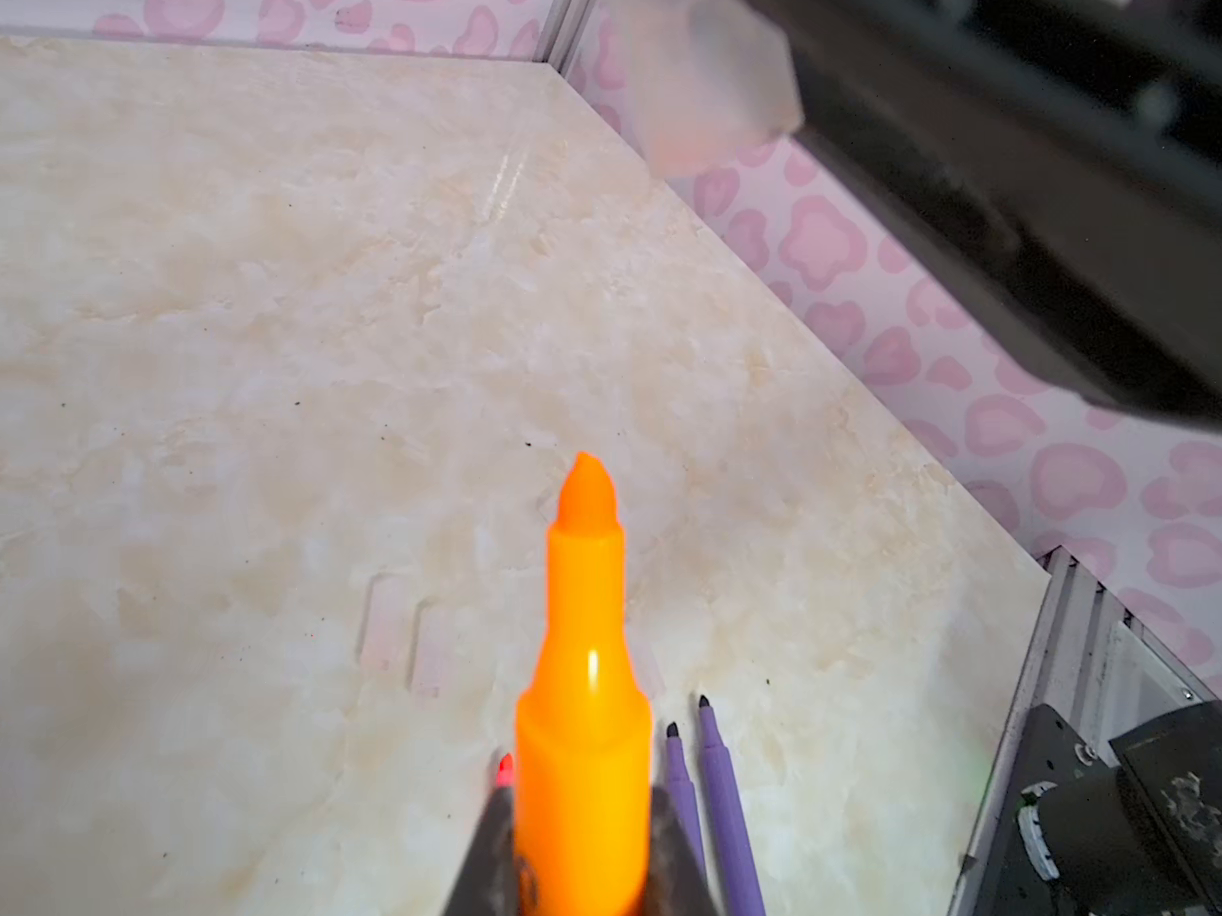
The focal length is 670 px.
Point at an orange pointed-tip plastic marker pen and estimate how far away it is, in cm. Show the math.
Location: (576, 852)
Edge pixels: (516, 746), (650, 748)
Apparent span = √((650 − 516)² + (748 − 746)²) = 134 px
True span ≈ 1.4 cm
Depth = focal length × true span / apparent span = 670 × 1.4 / 134 = 7.0 cm
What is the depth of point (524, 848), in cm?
6.9
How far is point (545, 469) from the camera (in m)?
0.402
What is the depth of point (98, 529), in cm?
27.6
